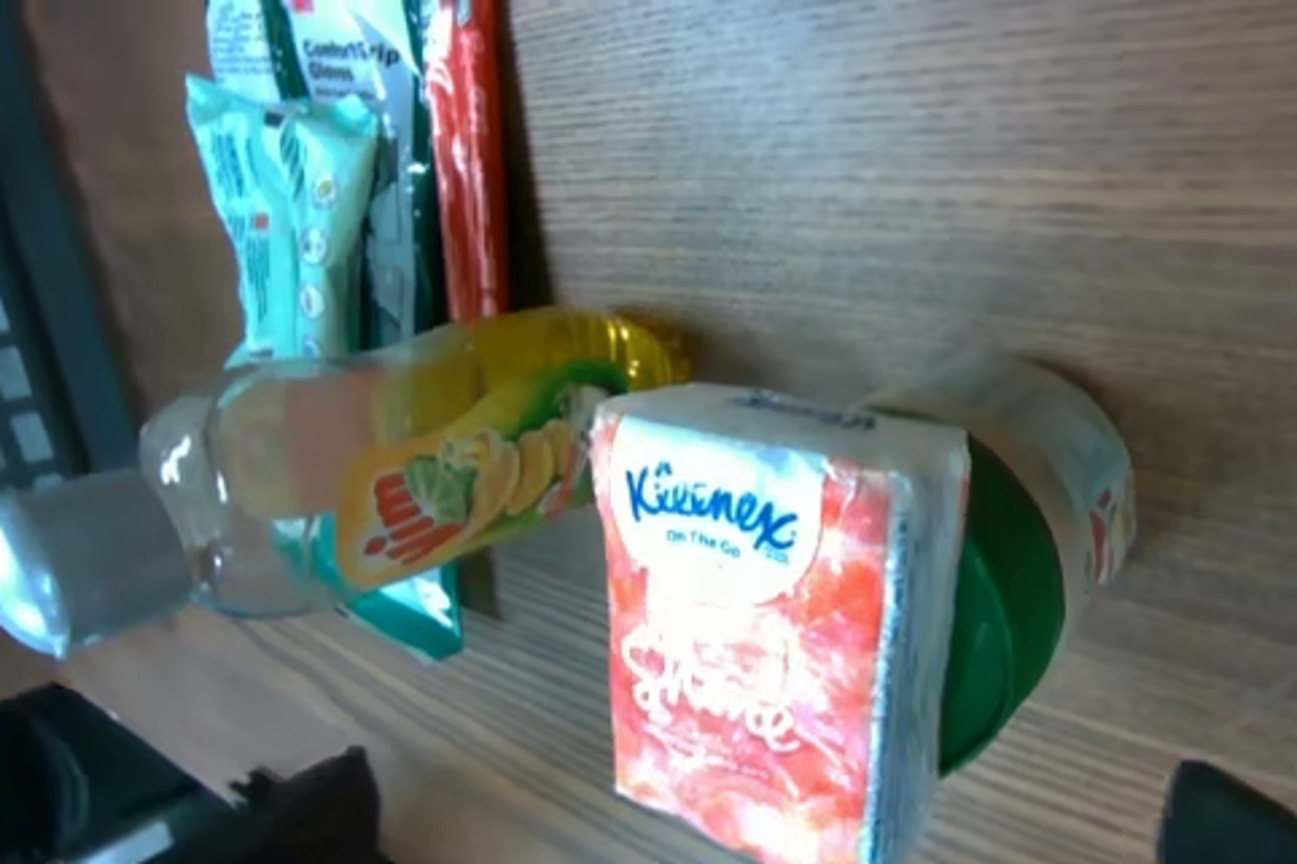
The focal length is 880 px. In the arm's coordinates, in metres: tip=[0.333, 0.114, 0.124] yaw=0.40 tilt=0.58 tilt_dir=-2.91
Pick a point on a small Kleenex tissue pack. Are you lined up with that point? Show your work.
Small Kleenex tissue pack: pixel (781, 501)
Where the gripper would land: (892, 673)
Offset right in the picture ≈ -0.017 m
Offset up in the picture ≈ 0.022 m
Picture right, in the arm's axes = (cos(yaw), sin(yaw)) = (cos(0.40), sin(0.40)) = (0.921, 0.389)
Picture up, in the arm's axes = (-sin(yaw), cos(yaw)) = (-0.389, 0.921)
Move = offset right × picture right + offset up × picture up = -0.017 × (0.921, 0.389) + 0.022 × (-0.389, 0.921) = (-0.024, 0.014) m
Goal = tip + move = (0.333, 0.114) + (-0.024, 0.014) = (0.309, 0.128) m
Distance to move = √((-0.024)² + 0.014²) = 0.028 m
Lined up (within 0.02 m)? 0.028 ≥ 0.02, so no
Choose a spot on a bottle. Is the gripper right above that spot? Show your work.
Bottle: pixel (326, 475)
Where the gripper would land: (892, 673)
Offset right in the picture ≈ -0.132 m
Offset up in the picture ≈ 0.005 m
Picture right, in the arm's axes = (cos(yaw), sin(yaw)) = (cos(0.40), sin(0.40)) = (0.921, 0.389)
Picture up, in the arm's axes = (-sin(yaw), cos(yaw)) = (-0.389, 0.921)
Move = offset right × picture right + offset up × picture up = -0.132 × (0.921, 0.389) + 0.005 × (-0.389, 0.921) = (-0.124, -0.047) m
Goal = tip + move = (0.333, 0.114) + (-0.124, -0.047) = (0.209, 0.067) m
Distance to move = √((-0.124)² + (-0.047)²) = 0.133 m
Lined up (within 0.02 m)? 0.133 ≥ 0.02, so no
